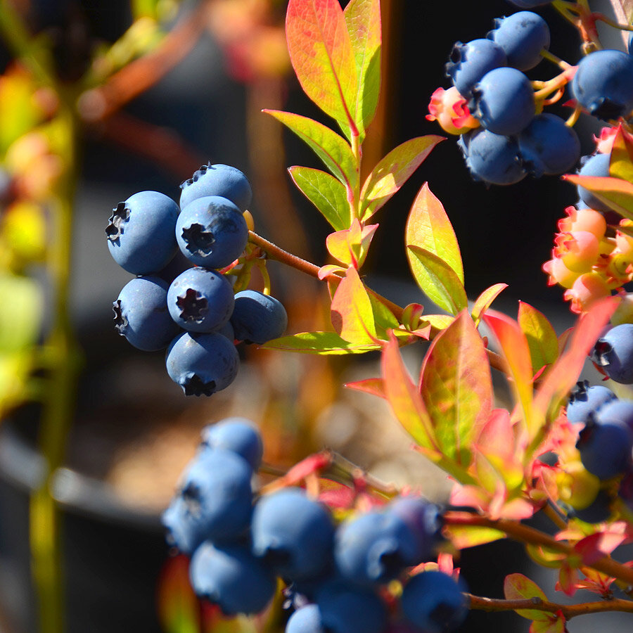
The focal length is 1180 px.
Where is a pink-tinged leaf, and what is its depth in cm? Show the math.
Location: (457, 387)
Opposite edges: (457, 462), (460, 313)
Size in the image = sqrt((460 - 457)**2 + (462 - 313)**2) = 149 px
Physical size ~ 2.8 cm
Depth = focal length * physical size / size in the image = 1180 * 2.8 / 149 = 22.2 cm
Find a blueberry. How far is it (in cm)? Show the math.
Location: (292, 534)
Opposite edges: (270, 494), (316, 575)
Size in the image = sqrt((316 - 270)**2 + (575 - 494)**2) = 93 px
Physical size ~ 1.5 cm
Depth = focal length * physical size / size in the image = 1180 * 1.5 / 93 = 19.0 cm
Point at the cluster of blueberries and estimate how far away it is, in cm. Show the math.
Location: (192, 278)
Opposite edges: (181, 186), (207, 394)
Size in the image = sqrt((207 - 181)**2 + (394 - 186)**2) = 210 px
Physical size ~ 4.3 cm
Depth = focal length * physical size / size in the image = 1180 * 4.3 / 210 = 24.2 cm
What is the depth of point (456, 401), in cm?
22.3
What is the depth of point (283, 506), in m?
0.192
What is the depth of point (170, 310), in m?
0.240
